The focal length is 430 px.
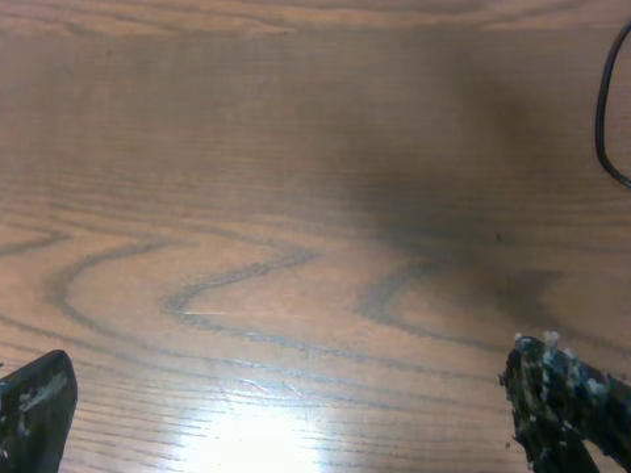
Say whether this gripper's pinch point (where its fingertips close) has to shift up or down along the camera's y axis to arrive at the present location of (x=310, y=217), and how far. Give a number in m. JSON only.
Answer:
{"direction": "up", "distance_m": 0.048}

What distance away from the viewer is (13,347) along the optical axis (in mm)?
301

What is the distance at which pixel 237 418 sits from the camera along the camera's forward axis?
282mm

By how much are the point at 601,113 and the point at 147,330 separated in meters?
0.352

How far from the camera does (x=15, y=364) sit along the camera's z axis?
0.979ft

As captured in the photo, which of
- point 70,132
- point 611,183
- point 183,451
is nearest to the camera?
point 183,451

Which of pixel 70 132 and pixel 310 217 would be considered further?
pixel 70 132

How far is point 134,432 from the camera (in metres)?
0.283

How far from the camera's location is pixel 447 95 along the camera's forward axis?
1.049ft

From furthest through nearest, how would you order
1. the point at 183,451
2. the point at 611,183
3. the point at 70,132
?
the point at 70,132, the point at 611,183, the point at 183,451

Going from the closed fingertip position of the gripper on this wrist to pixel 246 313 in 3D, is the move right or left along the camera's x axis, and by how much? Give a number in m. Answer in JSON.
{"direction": "left", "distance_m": 0.040}

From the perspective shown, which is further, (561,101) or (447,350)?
(561,101)

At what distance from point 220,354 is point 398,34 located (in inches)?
10.76

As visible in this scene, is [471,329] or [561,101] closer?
[471,329]

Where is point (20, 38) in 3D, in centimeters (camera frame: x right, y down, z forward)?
(-26.5, -17.8, 35.8)

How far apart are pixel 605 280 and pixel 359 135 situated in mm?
186

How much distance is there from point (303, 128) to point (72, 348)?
23.6 cm

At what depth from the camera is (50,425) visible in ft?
0.277

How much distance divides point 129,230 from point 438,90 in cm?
25.4

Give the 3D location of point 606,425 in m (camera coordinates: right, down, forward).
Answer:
(0.044, 0.028, 0.068)

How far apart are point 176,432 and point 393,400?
0.481ft

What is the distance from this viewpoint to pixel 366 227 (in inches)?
11.94

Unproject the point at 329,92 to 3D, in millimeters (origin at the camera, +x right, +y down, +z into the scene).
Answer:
(10, -110, 327)

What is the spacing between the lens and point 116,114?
335mm

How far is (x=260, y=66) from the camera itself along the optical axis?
1.100 feet

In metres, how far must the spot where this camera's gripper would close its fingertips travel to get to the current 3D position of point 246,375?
0.205

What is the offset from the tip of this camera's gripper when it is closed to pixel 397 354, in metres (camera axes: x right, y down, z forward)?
(0.061, 0.042, 0.190)
